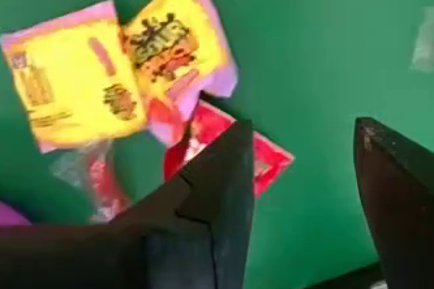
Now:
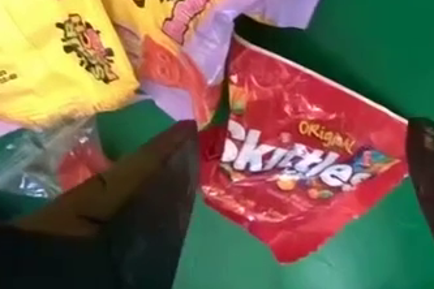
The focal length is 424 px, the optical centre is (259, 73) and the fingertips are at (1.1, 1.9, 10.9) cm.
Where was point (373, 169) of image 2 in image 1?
[259, 171]
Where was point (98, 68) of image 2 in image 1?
[123, 112]
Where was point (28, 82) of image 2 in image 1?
[76, 119]
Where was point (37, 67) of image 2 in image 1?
[85, 110]
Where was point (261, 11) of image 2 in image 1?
[210, 89]
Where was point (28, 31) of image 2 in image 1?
[87, 91]
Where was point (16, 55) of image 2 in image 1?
[75, 103]
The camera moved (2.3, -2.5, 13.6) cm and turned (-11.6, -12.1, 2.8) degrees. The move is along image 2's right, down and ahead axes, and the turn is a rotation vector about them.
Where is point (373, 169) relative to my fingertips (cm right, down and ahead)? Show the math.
Match in image 1: (259, 171)
Lens distortion: small
With the camera's turn undone = (259, 171) rotated by (11.6, 12.1, -2.8) degrees = (352, 82)
Disparity in y = 82 − 169 = -87 px
Pixels from centre = 82 − 73 = 9 px
Depth = (focal length × move down − pixels from centre × move ahead) ÷ disparity = (424 × (-2.5) − 9 × 13.6) ÷ (-87) = (-1060 − 122.4) ÷ (-87) = -1182.4 ÷ (-87) = 13.6 cm
Right of the camera = (x − centre x) × depth ÷ focal length = (373 − 259) × 13.6 ÷ 424 = 3.7 cm
Down from the camera = (y − centre y) × depth ÷ focal length = (169 − 73) × 13.6 ÷ 424 = 3.1 cm
Offset = (right, down, depth) − fingertips = (3.7, 3.1, 13.6) − (1.1, 1.9, 10.9) = (2.6, 1.2, 2.7) cm
Between the fingers? no
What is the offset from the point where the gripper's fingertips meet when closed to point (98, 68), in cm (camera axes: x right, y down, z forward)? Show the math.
Match in image 1: (123, 112)
Lens distortion: small
With the camera's turn undone = (123, 112) rotated by (11.6, 12.1, -2.8) degrees = (217, 30)
Disparity in x = 217 − 98 = 119 px
Pixels from centre = 217 − 259 = -42 px
Depth = (focal length × move right − pixels from centre × move ahead) ÷ disparity = (424 × 2.3 − (-42) × 13.6) ÷ 119 = (975.2 − (-571.2)) ÷ 119 = 1546.4 ÷ 119 = 13.0 cm
Right of the camera = (x − centre x) × depth ÷ focal length = (98 − 259) × 13.0 ÷ 424 = -4.9 cm
Down from the camera = (y − centre y) × depth ÷ focal length = (68 − 73) × 13.0 ÷ 424 = -0.2 cm
Offset = (right, down, depth) − fingertips = (-4.9, -0.2, 13.0) − (1.1, 1.9, 10.9) = (-6.0, -2.1, 2.1) cm
Between the fingers? no
